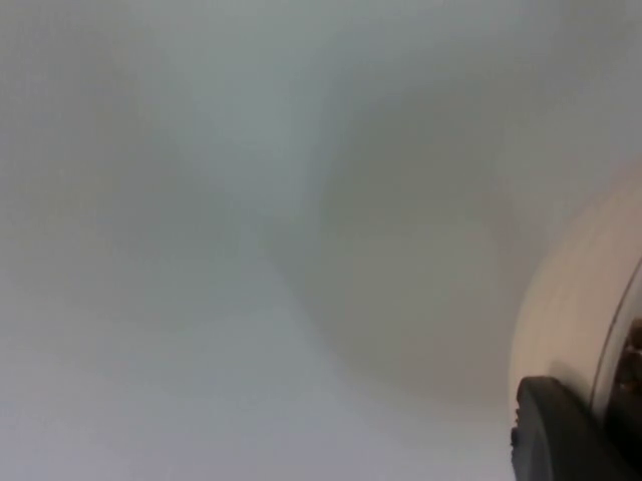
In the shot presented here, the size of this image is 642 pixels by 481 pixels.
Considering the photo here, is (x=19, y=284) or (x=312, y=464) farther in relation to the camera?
(x=312, y=464)

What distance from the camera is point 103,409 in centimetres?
19.0

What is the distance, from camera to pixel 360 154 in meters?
0.197

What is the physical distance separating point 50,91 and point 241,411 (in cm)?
11.2

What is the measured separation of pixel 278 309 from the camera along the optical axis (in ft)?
0.649

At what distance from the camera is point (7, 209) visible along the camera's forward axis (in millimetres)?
177

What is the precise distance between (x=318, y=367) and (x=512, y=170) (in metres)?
0.093

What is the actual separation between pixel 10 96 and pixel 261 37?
7.3cm

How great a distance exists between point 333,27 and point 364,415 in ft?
0.413

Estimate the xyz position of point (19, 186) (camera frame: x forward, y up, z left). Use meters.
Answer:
(0.177, 0.018, 0.087)

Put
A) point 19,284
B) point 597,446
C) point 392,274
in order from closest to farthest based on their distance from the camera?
1. point 597,446
2. point 19,284
3. point 392,274

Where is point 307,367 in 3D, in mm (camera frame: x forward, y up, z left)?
(202, -38, 6)

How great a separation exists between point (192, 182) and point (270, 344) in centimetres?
5.7

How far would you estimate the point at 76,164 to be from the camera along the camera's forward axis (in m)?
0.180

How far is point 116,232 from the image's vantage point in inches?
7.26

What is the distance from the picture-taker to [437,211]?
0.205 meters

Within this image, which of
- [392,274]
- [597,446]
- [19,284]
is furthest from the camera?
[392,274]

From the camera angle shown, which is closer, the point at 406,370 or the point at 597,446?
the point at 597,446

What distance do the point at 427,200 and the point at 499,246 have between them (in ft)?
0.100

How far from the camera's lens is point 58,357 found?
0.185 metres

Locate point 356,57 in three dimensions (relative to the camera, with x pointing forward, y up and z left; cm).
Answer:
(19.1, 6.0, -1.0)

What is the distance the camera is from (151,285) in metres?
0.188
